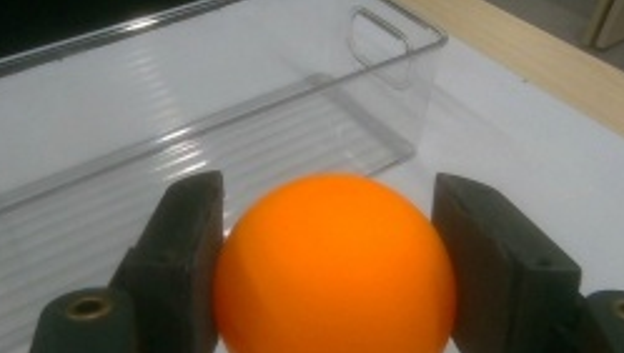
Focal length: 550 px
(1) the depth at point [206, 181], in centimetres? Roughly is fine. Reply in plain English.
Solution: The camera sees point [206, 181] at a depth of 9 centimetres.
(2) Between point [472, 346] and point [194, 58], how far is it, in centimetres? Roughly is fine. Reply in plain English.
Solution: Point [194, 58] and point [472, 346] are 25 centimetres apart.
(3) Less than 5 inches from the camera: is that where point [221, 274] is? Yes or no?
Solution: Yes
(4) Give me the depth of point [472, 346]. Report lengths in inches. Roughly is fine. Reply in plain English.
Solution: Point [472, 346] is at a depth of 3 inches.
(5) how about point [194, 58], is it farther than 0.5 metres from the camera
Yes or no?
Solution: No
